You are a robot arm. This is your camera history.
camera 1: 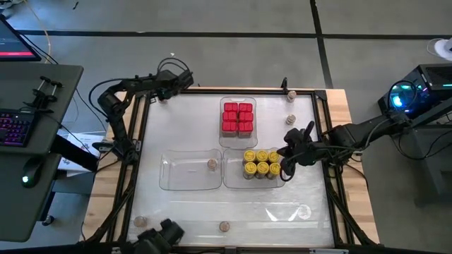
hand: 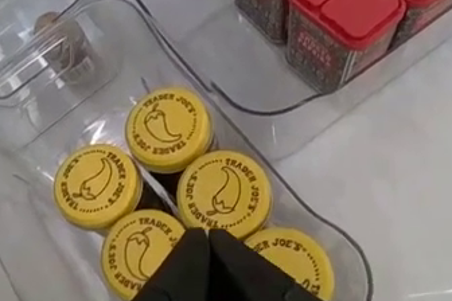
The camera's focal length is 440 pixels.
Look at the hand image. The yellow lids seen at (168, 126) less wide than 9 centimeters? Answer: yes
